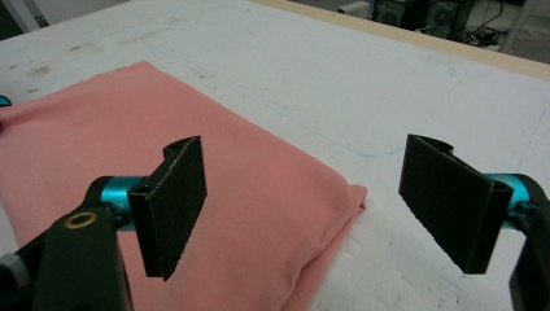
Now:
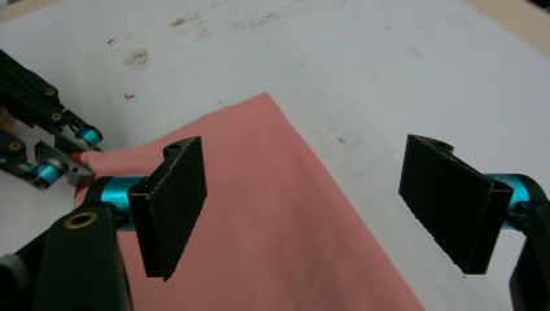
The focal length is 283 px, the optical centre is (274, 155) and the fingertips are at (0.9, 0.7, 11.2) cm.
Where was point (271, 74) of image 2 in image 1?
[151, 58]
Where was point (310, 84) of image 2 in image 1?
[179, 58]
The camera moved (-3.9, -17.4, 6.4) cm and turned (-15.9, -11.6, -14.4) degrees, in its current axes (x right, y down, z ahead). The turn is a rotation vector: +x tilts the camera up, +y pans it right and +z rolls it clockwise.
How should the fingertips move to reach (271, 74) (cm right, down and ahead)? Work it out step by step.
Same point in image 1: (151, 58)
Lens distortion: small
Corrected for the turn = (151, 58) rotated by (15.9, 11.6, 14.4) degrees = (241, -57)
Disparity in y = -57 − 74 = -131 px
Pixels from centre = -57 − 155 = -212 px
Depth = (focal length × move down − pixels from centre × move ahead) / disparity = (283 × (-17.4) − (-212) × 6.4) / (-131) = (-4924.2 − (-1356.8)) / (-131) = -3567.4 / (-131) = 27.2 cm
Right of the camera = (x − centre x) × depth / focal length = (271 − 274) × 27.2 / 283 = -0.3 cm
Down from the camera = (y − centre y) × depth / focal length = (74 − 155) × 27.2 / 283 = -7.8 cm
Offset = (right, down, depth) − fingertips = (-0.3, -7.8, 27.2) − (0.9, 0.7, 11.2) = (-1.2, -8.5, 16.0) cm
Would the fingertips close on that exact spot? no
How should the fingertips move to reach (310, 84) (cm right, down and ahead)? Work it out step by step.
Same point in image 1: (179, 58)
Lens distortion: small
Corrected for the turn = (179, 58) rotated by (15.9, 11.6, 14.4) degrees = (270, -52)
Disparity in y = -52 − 84 = -136 px
Pixels from centre = -52 − 155 = -207 px
Depth = (focal length × move down − pixels from centre × move ahead) / disparity = (283 × (-17.4) − (-207) × 6.4) / (-136) = (-4924.2 − (-1324.8)) / (-136) = -3599.4 / (-136) = 26.5 cm
Right of the camera = (x − centre x) × depth / focal length = (310 − 274) × 26.5 / 283 = 3.4 cm
Down from the camera = (y − centre y) × depth / focal length = (84 − 155) × 26.5 / 283 = -6.6 cm
Offset = (right, down, depth) − fingertips = (3.4, -6.6, 26.5) − (0.9, 0.7, 11.2) = (2.5, -7.3, 15.3) cm
Would the fingertips close on that exact spot? no
